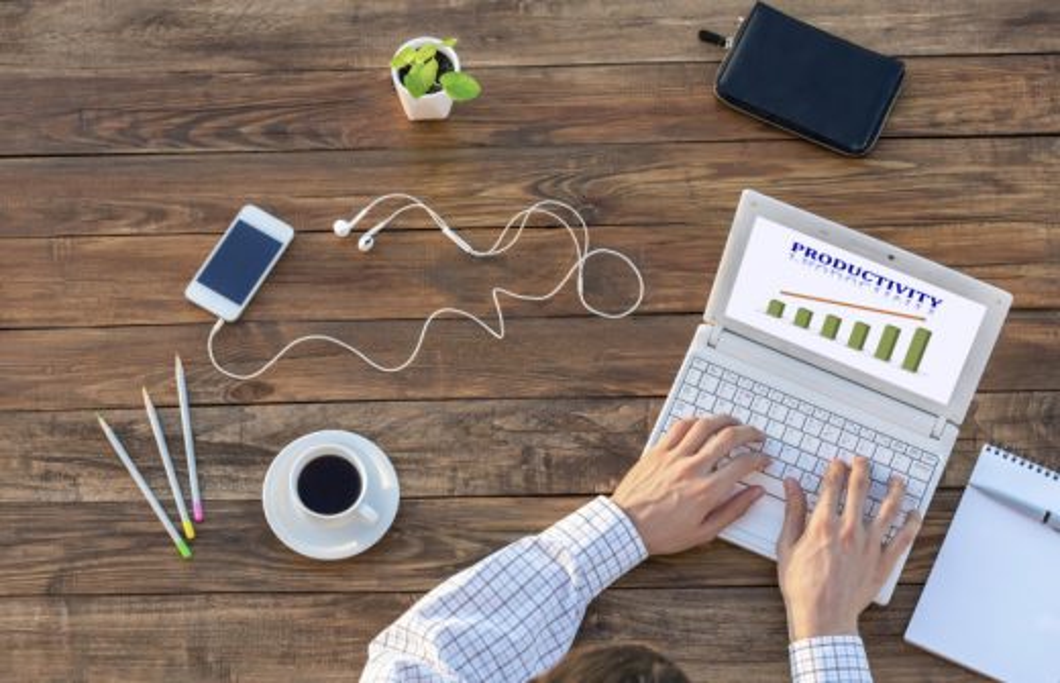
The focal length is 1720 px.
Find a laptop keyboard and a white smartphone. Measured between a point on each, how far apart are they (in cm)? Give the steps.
Laptop keyboard: at (802, 437), depth ≈ 172.1 cm
White smartphone: at (239, 264), depth ≈ 177.6 cm
Difference in the image plane ≈ 59.8 cm
Depth difference = 177.6 - 172.1 = 5.5 cm
Total distance = √(difference in the image plane² + depth difference²) = √(59.8² + 5.5²) = 60.1 cm
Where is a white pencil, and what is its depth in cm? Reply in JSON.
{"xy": [188, 441], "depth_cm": 173.9}
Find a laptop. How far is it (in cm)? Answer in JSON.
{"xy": [836, 357], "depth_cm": 172.5}
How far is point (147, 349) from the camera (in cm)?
176.9
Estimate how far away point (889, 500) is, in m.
1.688
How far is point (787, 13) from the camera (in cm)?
184.9
